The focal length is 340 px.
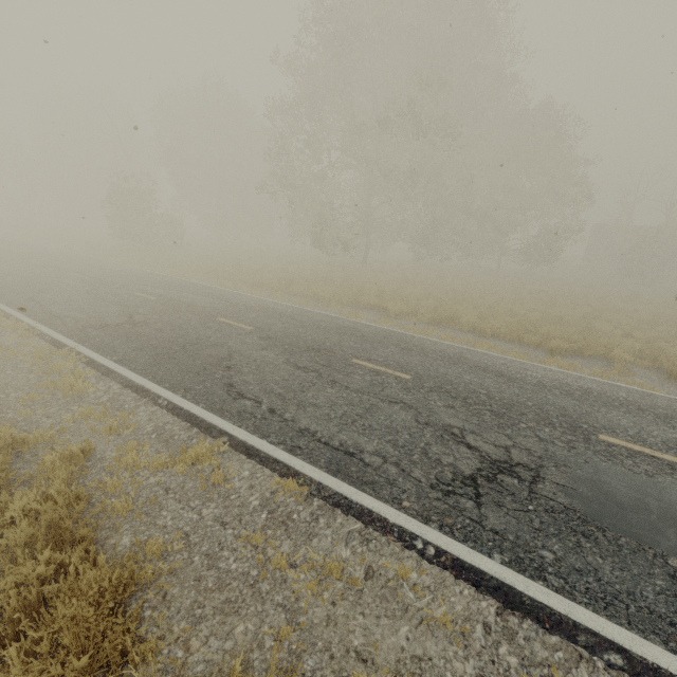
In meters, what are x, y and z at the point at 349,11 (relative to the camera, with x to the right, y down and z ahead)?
(0.67, -19.66, 20.33)

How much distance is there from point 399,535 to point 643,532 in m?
2.94

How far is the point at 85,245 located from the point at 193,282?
16.1 meters

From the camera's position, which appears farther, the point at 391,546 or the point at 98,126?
the point at 98,126

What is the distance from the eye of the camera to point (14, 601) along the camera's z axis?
8.86 ft

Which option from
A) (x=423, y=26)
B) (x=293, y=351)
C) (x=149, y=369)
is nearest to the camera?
(x=149, y=369)

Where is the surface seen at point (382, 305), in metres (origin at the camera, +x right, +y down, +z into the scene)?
(1.86, -1.41, 14.30)

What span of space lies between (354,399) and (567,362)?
760 centimetres

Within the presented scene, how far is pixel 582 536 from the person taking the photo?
3.95 meters

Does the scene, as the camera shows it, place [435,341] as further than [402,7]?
No

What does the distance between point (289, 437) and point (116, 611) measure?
277 cm

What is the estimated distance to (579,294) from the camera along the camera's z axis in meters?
22.1

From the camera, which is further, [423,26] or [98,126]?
[98,126]

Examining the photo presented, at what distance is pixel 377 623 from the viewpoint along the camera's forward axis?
312 centimetres

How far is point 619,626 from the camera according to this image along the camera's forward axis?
10.2 ft

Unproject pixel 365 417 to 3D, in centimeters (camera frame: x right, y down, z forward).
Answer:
(48, 139, 599)

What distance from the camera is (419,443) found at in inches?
212

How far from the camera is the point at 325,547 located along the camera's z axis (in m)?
3.80

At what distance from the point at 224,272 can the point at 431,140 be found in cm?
1357

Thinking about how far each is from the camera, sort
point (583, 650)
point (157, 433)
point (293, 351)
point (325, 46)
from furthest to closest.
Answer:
point (325, 46), point (293, 351), point (157, 433), point (583, 650)

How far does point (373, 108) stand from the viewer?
76.5ft
